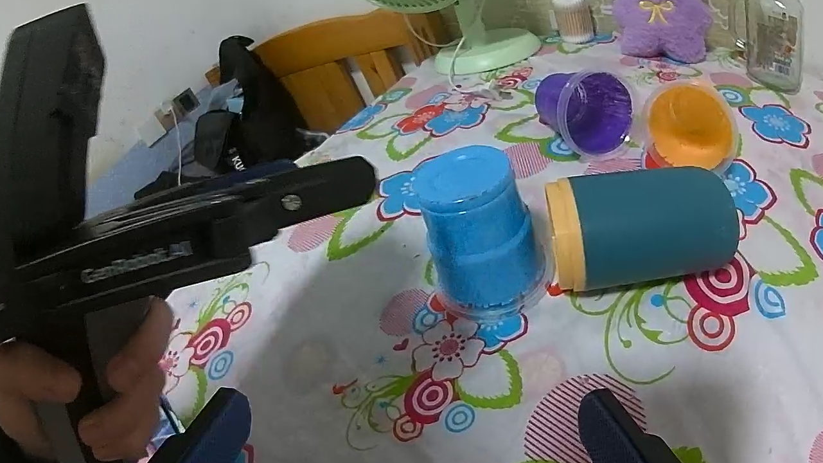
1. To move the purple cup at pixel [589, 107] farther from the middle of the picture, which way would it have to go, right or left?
right
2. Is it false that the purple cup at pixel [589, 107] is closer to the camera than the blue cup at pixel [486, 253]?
yes
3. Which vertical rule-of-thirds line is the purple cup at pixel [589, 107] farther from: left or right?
left
